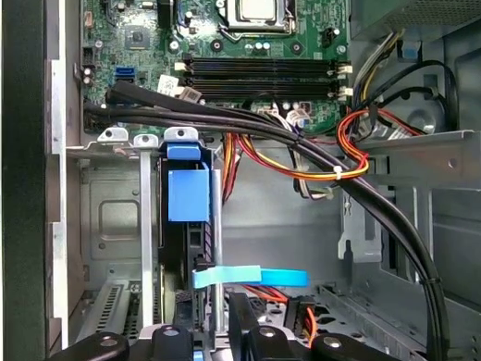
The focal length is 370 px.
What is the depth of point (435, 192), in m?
0.301
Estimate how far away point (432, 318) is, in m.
0.218
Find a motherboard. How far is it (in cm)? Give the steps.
Position in the image: (228, 21)
Endpoints: (82, 34), (347, 34)
Size in pixels = 347 − 82 = 265 px
True size ≈ 24.8 cm
Depth = focal length × true size / size in pixels = 370 × 24.8 / 265 = 34.6 cm
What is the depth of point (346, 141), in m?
0.309
